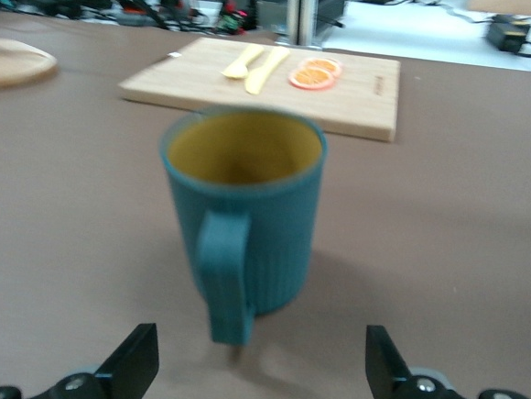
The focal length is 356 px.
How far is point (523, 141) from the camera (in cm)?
39.0
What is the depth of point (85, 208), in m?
0.280
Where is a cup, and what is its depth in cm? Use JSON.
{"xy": [245, 226], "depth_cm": 14.7}
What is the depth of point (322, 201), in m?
0.297
